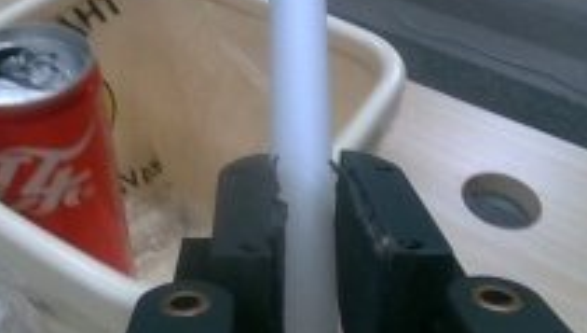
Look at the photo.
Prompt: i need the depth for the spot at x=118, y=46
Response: 308 mm

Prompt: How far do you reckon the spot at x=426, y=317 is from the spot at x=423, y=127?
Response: 380 mm

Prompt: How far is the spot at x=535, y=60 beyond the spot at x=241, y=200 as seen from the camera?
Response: 1597 mm

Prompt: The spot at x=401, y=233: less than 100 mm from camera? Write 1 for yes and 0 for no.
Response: 1

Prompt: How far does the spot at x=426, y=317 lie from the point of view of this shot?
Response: 77 mm

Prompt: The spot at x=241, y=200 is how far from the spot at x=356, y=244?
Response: 18 mm

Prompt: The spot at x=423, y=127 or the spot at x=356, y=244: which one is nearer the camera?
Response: The spot at x=356, y=244

